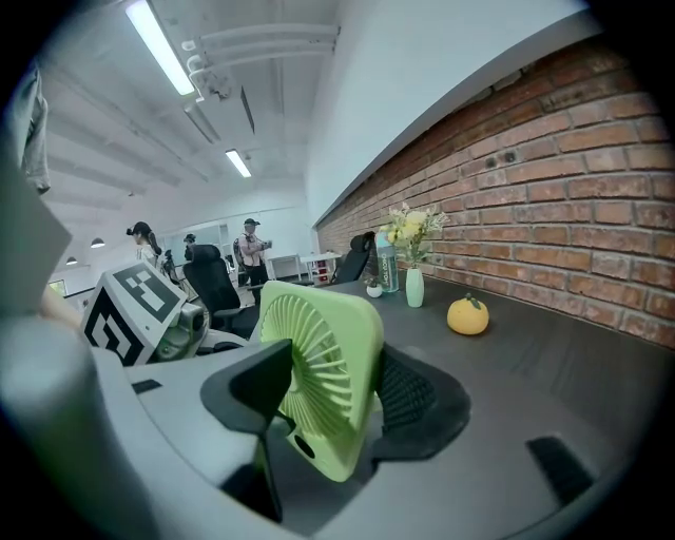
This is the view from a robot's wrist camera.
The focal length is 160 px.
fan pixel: [323, 369]
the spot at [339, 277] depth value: 145 cm
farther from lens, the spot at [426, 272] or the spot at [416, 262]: The spot at [426, 272]
